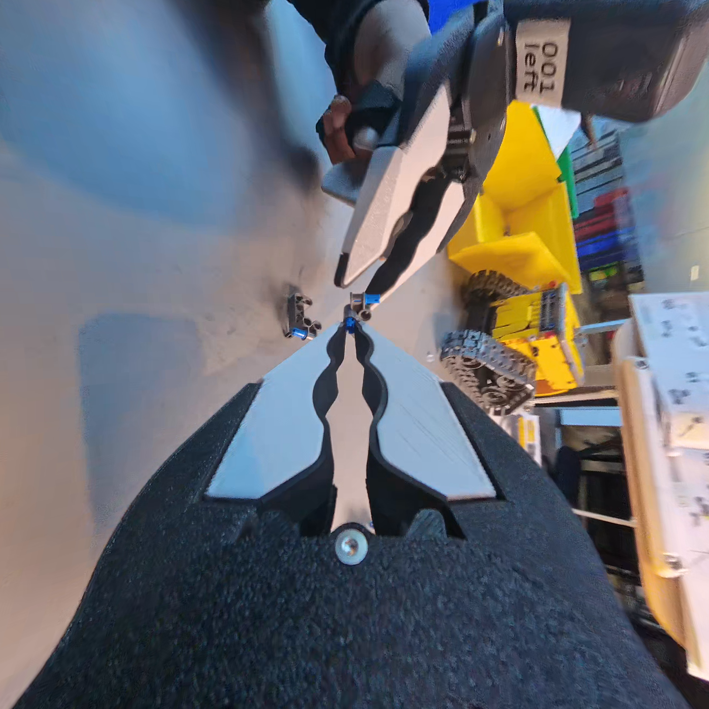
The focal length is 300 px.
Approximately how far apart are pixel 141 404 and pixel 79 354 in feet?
0.10

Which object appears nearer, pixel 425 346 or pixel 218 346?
pixel 218 346

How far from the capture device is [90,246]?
0.446 ft

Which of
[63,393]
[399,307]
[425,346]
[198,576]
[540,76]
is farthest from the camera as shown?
[425,346]

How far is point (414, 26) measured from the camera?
0.545 feet

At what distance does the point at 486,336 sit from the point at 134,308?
31.9 cm

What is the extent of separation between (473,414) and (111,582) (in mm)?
85

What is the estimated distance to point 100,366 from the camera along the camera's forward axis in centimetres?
13.3

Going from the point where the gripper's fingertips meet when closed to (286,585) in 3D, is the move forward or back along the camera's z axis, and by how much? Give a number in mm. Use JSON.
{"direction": "back", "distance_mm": 106}

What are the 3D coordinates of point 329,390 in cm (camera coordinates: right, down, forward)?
(-0.9, 1.2, 10.3)

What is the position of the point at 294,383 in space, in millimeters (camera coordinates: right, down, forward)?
(-19, 9, 95)

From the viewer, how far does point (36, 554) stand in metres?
0.11

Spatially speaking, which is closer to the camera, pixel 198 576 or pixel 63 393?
pixel 198 576

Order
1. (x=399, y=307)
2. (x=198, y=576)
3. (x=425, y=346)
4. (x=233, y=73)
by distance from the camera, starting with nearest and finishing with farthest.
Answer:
(x=198, y=576)
(x=233, y=73)
(x=399, y=307)
(x=425, y=346)

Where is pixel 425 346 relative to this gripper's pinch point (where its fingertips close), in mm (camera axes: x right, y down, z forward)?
(78, 6, 174)

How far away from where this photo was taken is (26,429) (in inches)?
4.52

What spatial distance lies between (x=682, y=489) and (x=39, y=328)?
501 millimetres

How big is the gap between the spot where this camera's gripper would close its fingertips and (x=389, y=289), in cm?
3.1

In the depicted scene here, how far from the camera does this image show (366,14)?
6.82 inches

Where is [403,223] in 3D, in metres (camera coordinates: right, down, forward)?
(0.030, -0.080, 0.182)

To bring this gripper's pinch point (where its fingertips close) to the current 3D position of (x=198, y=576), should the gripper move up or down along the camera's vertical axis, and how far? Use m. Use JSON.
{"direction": "down", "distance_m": 0.050}

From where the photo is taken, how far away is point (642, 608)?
1.88 meters

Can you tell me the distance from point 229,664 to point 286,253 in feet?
0.69

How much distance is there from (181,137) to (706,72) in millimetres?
6440

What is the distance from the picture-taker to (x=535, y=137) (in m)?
0.44

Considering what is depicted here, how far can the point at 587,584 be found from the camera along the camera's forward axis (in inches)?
1.99

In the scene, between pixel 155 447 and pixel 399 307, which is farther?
pixel 399 307
